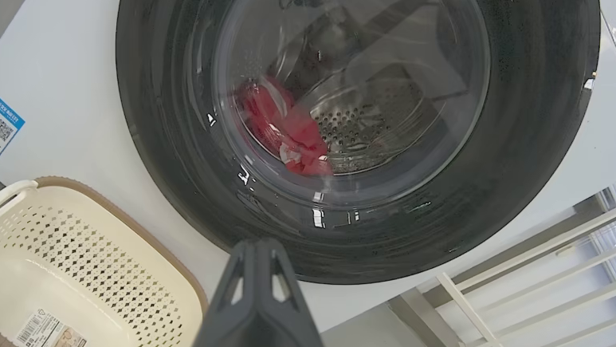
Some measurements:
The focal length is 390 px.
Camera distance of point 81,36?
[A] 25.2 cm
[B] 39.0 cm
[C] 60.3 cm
B
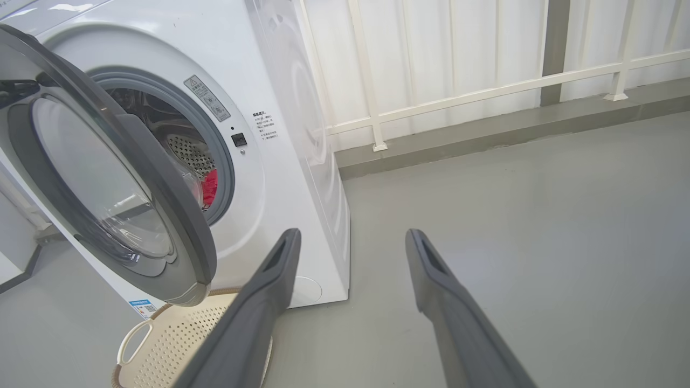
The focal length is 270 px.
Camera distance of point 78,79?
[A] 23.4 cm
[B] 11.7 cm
A
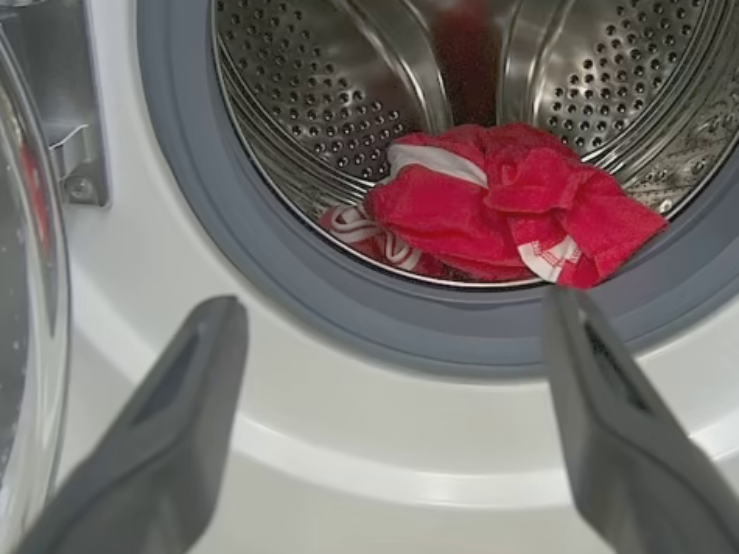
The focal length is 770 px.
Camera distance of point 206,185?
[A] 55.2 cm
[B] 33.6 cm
B
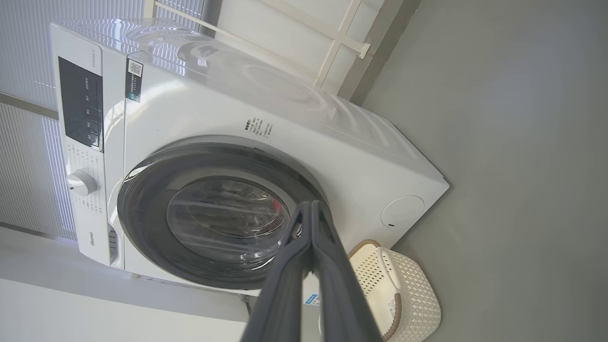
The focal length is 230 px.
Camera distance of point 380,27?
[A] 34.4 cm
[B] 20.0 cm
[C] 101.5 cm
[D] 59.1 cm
C
